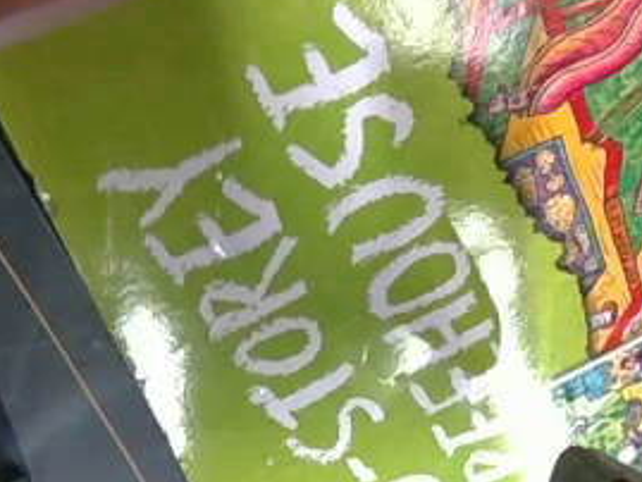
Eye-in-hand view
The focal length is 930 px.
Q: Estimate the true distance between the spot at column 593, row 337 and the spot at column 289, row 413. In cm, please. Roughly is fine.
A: 5 centimetres
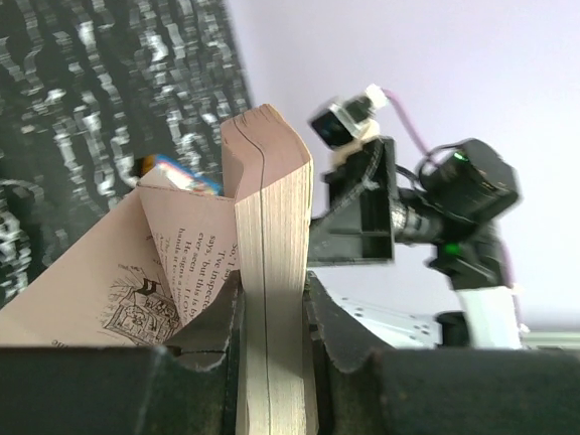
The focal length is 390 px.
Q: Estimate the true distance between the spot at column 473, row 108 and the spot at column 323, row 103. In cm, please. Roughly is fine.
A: 28 centimetres
